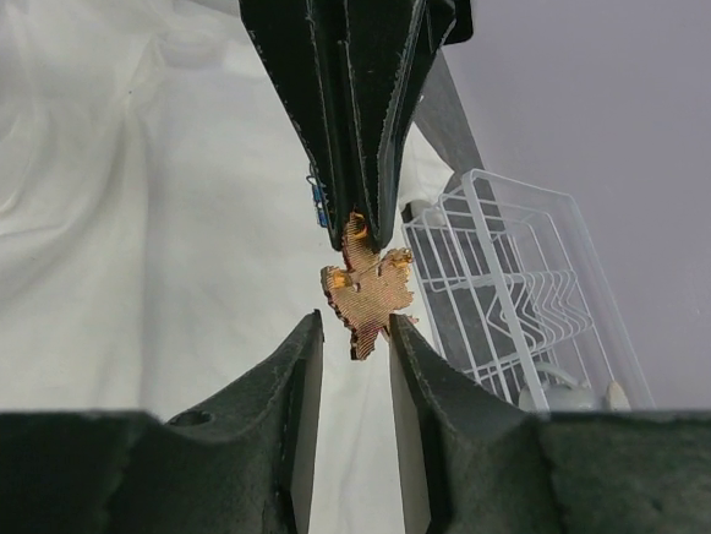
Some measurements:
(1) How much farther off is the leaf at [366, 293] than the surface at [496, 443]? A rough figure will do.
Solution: 11 cm
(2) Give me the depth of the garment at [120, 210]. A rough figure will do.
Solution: 29 cm
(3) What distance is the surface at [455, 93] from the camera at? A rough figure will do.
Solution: 78 cm
